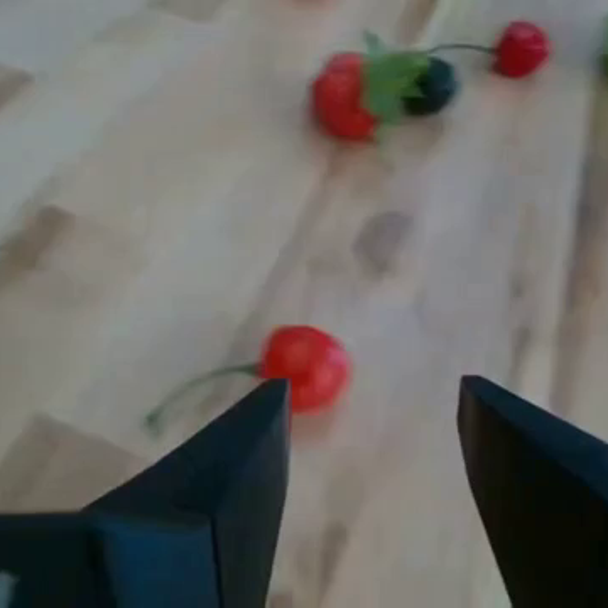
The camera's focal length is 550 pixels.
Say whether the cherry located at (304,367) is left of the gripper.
yes
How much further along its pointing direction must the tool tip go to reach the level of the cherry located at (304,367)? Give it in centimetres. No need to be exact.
3 cm
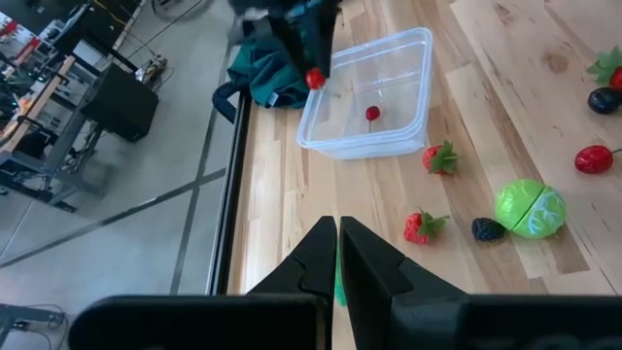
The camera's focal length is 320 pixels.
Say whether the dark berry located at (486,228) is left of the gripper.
no
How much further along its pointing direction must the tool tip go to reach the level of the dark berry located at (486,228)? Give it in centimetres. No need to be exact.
16 cm
